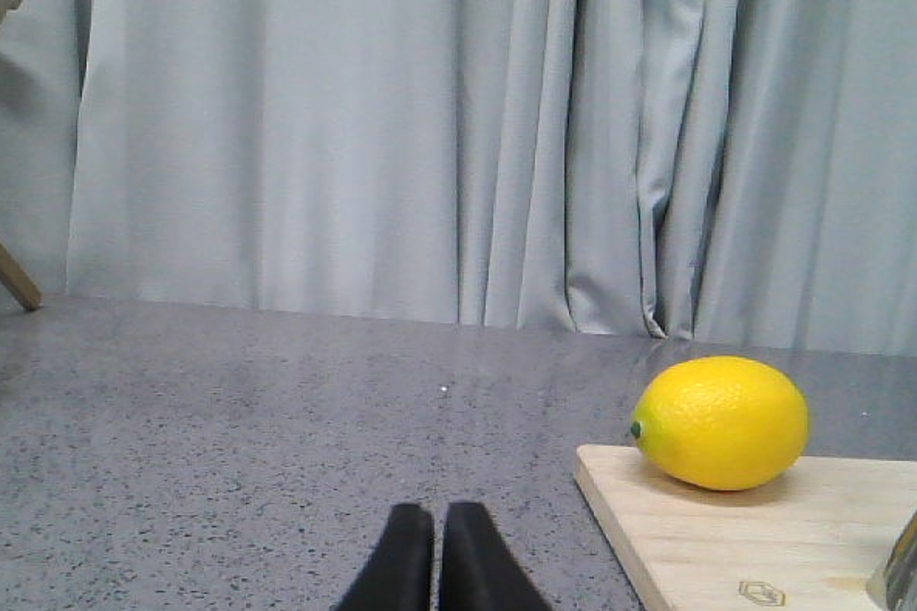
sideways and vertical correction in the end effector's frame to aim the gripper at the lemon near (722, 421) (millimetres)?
Go 133 millimetres right and 86 millimetres down.
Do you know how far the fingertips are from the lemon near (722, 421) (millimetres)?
Close to 268 millimetres.
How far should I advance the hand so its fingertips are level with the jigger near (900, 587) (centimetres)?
Approx. 14.0 centimetres.
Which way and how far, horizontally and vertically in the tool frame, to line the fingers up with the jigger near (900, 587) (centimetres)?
Move 17.7 centimetres right and 11.8 centimetres down.
